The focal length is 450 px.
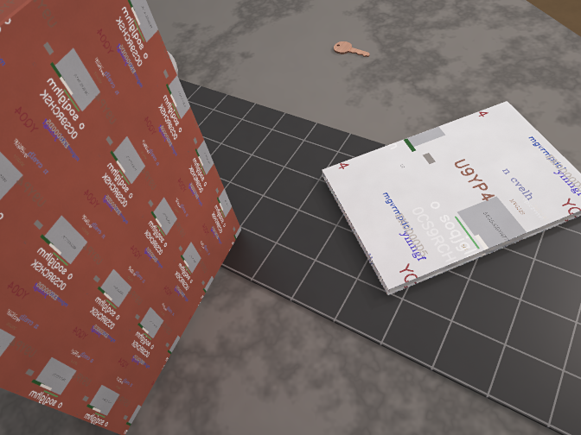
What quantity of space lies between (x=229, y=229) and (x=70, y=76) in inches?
8.75

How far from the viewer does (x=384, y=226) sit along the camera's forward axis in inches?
16.41

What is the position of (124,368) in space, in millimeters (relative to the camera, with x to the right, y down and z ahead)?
(-120, 109, 331)

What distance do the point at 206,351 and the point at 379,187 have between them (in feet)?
0.726

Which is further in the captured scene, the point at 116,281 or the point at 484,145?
the point at 484,145

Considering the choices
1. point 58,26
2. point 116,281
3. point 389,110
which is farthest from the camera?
point 389,110

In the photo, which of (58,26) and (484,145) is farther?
(484,145)

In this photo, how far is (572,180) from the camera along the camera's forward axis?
0.416 meters

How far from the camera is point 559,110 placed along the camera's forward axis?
0.487 meters

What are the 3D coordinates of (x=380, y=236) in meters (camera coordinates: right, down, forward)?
(0.082, 0.018, 0.411)

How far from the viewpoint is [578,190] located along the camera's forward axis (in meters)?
0.410

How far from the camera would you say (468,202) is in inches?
16.49

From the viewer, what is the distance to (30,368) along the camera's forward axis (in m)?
0.251

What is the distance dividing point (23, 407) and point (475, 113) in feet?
1.666

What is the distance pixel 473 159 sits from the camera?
44.7 cm

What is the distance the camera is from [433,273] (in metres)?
0.392

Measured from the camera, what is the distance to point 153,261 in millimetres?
329

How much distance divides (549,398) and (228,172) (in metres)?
0.358

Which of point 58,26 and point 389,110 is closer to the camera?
point 58,26

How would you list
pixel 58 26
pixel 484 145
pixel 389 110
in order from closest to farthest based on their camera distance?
pixel 58 26 < pixel 484 145 < pixel 389 110

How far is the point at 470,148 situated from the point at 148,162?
1.046 ft

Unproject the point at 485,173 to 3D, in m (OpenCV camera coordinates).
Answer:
(0.189, -0.043, 0.435)

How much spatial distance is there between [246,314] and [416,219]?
0.579 ft
